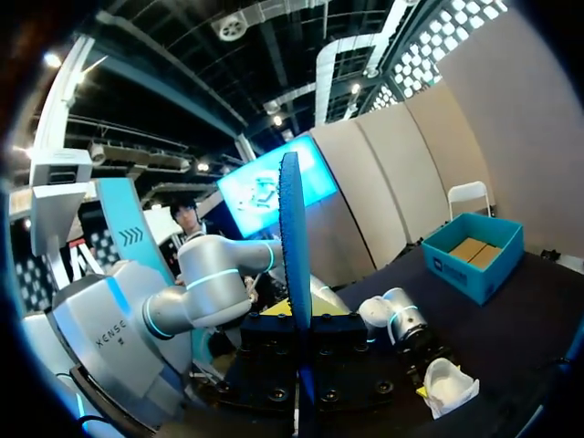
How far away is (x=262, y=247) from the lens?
20.00 inches

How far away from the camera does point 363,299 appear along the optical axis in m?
0.801

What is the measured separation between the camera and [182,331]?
0.321 metres

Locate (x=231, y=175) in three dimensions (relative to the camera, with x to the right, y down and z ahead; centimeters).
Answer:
(-73.0, -48.3, 176.6)

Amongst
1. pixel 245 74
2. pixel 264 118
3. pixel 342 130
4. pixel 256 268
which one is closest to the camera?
pixel 256 268

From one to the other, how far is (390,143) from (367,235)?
1174 millimetres

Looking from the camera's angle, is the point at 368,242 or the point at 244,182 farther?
the point at 368,242

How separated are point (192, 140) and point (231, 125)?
1151 mm

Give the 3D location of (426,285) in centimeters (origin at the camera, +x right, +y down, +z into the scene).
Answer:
(49.5, 24.8, 64.3)

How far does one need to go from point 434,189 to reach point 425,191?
16.7 centimetres

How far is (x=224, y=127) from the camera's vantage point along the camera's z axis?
4.240 meters

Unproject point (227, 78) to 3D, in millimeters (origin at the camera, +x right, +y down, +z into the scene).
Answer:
(-1683, -3164, 3042)

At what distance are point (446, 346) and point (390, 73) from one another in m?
6.205

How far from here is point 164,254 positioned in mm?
2161

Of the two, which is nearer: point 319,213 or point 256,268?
point 256,268

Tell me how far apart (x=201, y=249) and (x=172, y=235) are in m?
2.540

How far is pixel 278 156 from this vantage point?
1773 mm

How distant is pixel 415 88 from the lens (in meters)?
3.333

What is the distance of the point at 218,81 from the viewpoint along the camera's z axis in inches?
117.44

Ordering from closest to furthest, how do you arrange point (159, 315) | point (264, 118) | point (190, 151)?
1. point (159, 315)
2. point (190, 151)
3. point (264, 118)

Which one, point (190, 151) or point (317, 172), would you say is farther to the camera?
point (190, 151)

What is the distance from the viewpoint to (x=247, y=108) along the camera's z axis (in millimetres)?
4370

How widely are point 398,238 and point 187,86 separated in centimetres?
464.1
